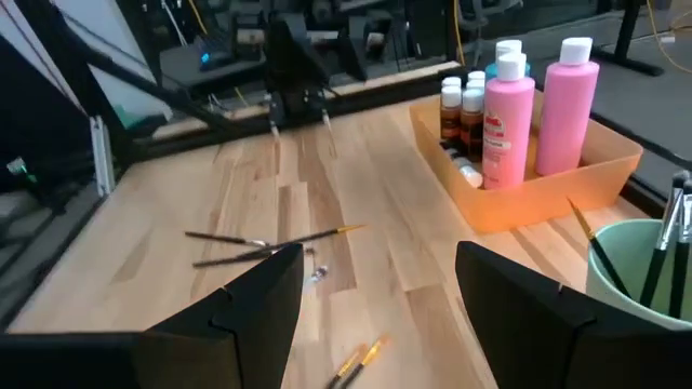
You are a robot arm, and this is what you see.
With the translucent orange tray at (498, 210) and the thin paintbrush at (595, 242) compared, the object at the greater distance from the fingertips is the translucent orange tray.
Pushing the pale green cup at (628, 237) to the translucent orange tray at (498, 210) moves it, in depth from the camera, farther
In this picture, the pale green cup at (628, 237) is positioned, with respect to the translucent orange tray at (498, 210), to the right.
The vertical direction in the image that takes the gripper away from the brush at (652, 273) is up.
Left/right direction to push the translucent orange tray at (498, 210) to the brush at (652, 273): right.
